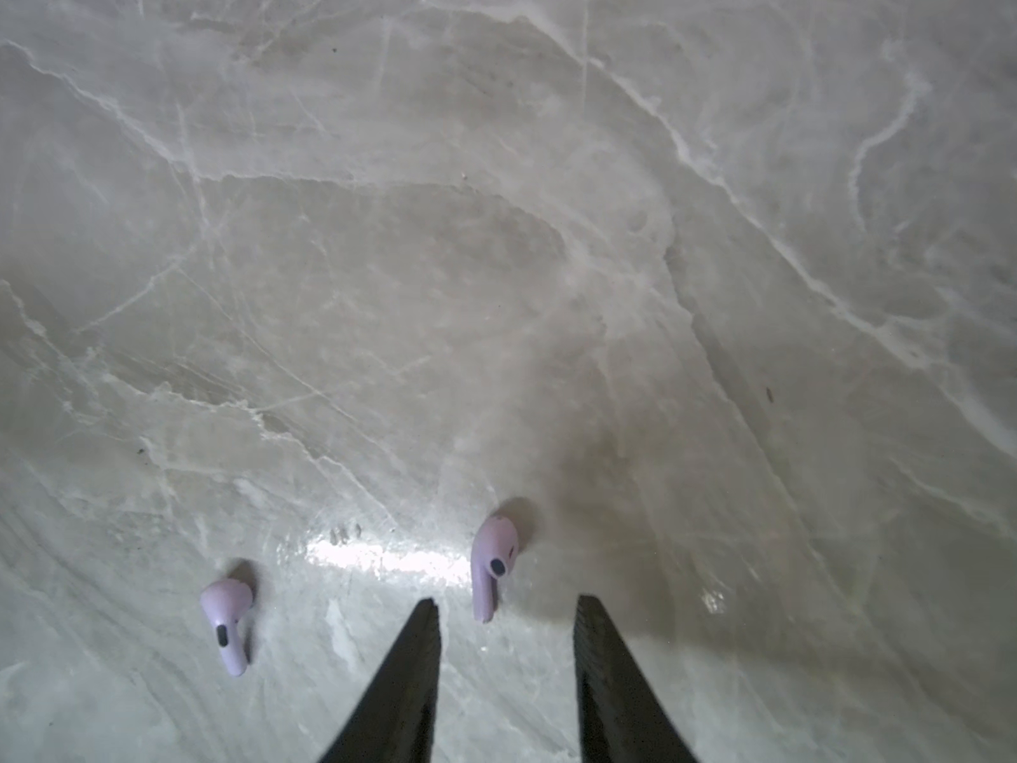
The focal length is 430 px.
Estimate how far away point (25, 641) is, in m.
0.174
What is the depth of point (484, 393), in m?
0.139
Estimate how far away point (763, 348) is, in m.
0.124
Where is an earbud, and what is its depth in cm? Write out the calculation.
Pixel: (495, 547)
Edge pixels: (474, 616), (504, 517)
Size in the image = √((504 − 474)² + (616 − 517)²) = 103 px
Real size ≈ 3.2 cm
Depth = focal length × real size ÷ size in the image = 430 × 3.2 ÷ 103 = 13.4 cm
